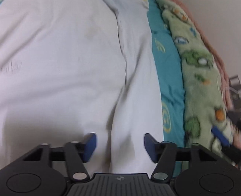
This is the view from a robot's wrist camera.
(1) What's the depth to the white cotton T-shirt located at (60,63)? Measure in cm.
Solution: 18.6 cm
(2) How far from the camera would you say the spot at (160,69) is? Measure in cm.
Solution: 45.9 cm
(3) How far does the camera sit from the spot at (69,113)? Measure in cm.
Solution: 18.2 cm
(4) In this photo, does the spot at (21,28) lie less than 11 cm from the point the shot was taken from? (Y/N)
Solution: N
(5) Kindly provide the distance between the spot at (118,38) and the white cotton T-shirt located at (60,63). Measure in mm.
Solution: 152 mm
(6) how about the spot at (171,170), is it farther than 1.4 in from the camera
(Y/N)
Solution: Y
